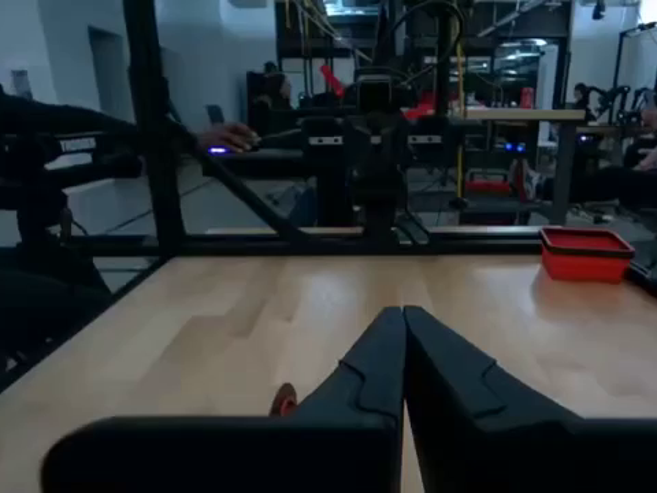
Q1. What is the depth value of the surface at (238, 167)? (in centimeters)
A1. 115.1

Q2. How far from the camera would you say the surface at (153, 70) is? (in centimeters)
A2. 68.6

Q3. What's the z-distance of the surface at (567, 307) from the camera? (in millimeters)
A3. 527

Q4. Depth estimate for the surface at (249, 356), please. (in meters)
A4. 0.448

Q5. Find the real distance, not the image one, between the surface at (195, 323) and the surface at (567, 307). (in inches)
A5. 17.6

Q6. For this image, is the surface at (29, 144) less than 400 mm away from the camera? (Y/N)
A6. N

